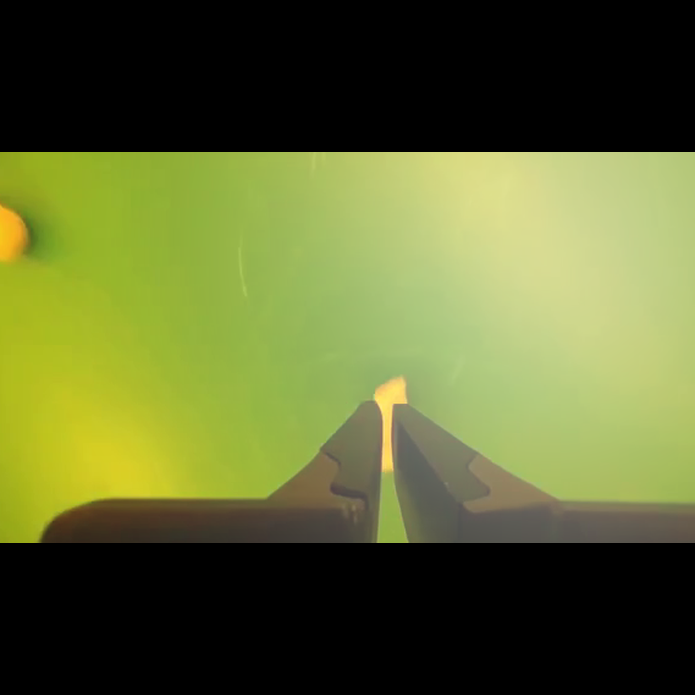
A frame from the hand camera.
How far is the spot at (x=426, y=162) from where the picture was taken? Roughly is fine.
14 cm
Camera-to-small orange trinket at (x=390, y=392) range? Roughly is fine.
14 cm
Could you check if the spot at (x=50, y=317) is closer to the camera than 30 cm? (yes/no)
yes
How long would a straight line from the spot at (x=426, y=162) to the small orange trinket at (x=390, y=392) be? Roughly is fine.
8 cm
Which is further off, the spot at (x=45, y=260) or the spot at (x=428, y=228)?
the spot at (x=45, y=260)
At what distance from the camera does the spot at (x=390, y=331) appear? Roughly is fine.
14 cm
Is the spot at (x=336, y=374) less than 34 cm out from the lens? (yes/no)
yes
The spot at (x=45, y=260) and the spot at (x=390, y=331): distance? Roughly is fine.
16 cm
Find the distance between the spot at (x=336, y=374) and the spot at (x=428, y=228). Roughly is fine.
6 cm
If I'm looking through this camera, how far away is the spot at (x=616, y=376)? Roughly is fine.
13 cm
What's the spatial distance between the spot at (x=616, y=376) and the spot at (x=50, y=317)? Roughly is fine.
23 cm
